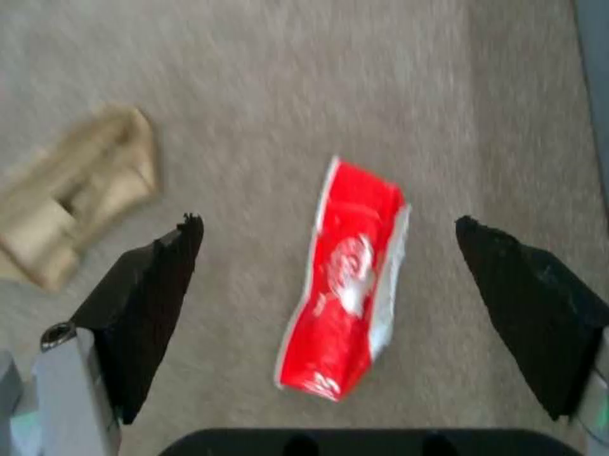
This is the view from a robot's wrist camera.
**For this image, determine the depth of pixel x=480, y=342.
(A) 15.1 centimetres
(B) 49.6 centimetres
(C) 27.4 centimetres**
(C)

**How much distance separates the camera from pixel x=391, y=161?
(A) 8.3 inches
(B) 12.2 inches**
(B)

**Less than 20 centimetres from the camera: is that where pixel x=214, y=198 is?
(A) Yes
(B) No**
(B)

